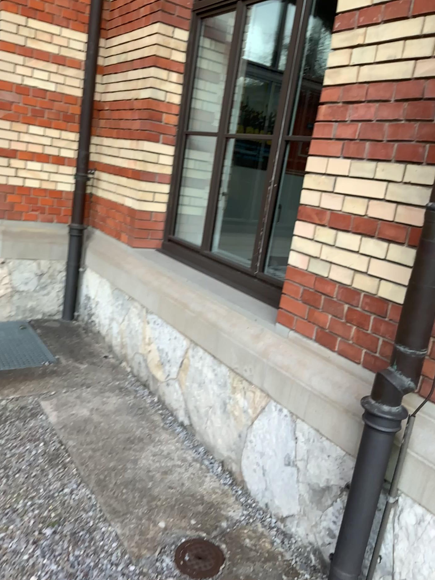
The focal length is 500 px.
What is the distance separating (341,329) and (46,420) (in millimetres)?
1741

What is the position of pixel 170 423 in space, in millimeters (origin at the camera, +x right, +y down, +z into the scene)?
(-276, 783, 2939)

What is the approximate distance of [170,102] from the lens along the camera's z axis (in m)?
3.52

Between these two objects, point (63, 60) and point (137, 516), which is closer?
point (137, 516)

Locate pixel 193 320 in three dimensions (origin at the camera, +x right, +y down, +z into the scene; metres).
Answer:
(-0.14, 0.17, 2.87)

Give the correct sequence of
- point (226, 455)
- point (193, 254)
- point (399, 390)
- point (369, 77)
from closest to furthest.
1. point (399, 390)
2. point (369, 77)
3. point (226, 455)
4. point (193, 254)

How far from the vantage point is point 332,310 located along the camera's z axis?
211cm

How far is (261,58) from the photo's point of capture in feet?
12.3

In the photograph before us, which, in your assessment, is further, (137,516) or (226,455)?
(226,455)

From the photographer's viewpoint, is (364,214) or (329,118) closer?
(364,214)

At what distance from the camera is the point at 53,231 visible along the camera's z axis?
4245mm

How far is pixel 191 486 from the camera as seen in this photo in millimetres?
2396

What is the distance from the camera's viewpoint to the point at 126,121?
3914 millimetres

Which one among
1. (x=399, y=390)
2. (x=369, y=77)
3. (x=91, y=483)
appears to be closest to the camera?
(x=399, y=390)

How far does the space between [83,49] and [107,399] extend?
2.80m

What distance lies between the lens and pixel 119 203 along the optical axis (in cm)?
405

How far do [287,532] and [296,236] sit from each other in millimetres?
1290

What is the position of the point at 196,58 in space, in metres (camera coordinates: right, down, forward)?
(-0.16, -1.70, 3.61)

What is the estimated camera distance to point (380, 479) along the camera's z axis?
68.4 inches

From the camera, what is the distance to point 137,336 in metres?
3.51

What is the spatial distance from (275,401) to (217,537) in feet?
2.02

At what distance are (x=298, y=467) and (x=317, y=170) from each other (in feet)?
4.21

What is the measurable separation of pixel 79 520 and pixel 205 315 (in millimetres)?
1194
